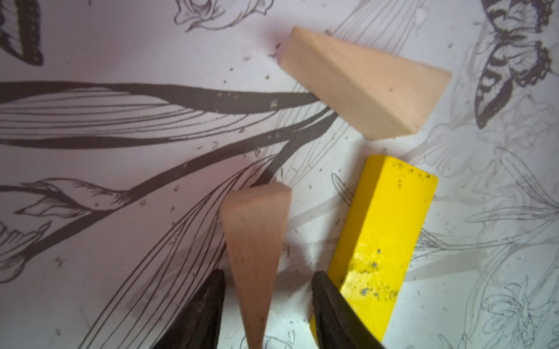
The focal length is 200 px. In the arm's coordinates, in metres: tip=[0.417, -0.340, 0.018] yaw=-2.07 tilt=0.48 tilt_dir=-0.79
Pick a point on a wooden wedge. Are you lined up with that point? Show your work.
Wooden wedge: at (383, 91)
Going straight down, the gripper lands at: (269, 277)
Offset right in the picture: about 0.038 m
Offset up in the picture: about 0.078 m
Picture right, in the arm's axes = (cos(yaw), sin(yaw)) = (cos(-2.07), sin(-2.07)) = (-0.479, -0.878)
Picture up, in the arm's axes = (-sin(yaw), cos(yaw)) = (0.878, -0.479)
Move = offset right * picture right + offset up * picture up = 0.038 * (-0.479, -0.878) + 0.078 * (0.878, -0.479) = (0.050, -0.071) m
Goal = tip + move = (0.417, -0.340) + (0.050, -0.071) = (0.467, -0.411) m
Distance to move = sqrt(0.050^2 + (-0.071)^2) = 0.087 m
Lined up (within 0.02 m)? 0.087 >= 0.02, so no
